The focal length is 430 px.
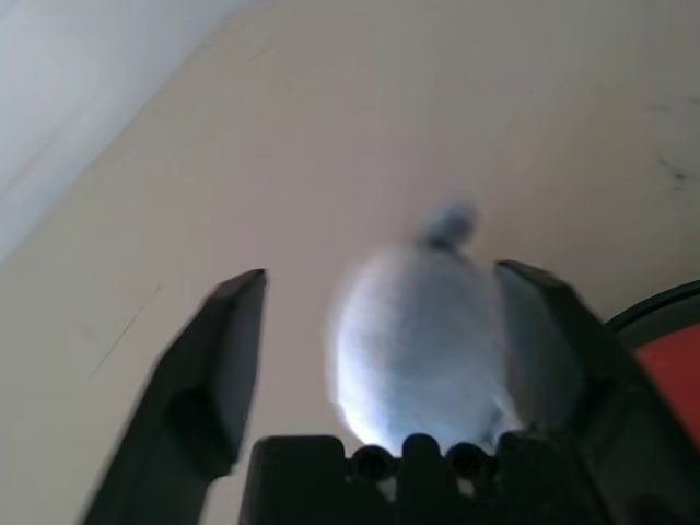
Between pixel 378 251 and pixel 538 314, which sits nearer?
pixel 538 314

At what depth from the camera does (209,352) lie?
0.276ft

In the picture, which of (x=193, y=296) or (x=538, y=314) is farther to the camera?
(x=193, y=296)

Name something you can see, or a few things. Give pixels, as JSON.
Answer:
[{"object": "whitish pom-pom", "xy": [422, 327]}]

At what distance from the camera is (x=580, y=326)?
0.285 ft

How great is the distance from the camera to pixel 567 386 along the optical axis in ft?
0.27

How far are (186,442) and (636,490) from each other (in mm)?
78

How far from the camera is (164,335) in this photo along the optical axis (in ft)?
1.02

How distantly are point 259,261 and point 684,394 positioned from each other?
0.811 feet

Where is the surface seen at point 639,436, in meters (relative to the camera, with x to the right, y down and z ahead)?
(0.047, 0.028, 0.070)

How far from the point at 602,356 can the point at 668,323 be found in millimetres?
102

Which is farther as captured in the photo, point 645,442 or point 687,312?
point 687,312

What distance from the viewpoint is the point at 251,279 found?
114 millimetres

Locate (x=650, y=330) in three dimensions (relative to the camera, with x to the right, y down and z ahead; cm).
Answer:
(11.0, 2.4, 15.6)

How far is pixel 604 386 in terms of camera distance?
7.5 centimetres

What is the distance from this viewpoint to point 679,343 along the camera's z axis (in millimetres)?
148

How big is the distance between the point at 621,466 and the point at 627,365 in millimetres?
17

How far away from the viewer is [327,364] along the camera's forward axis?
0.23m
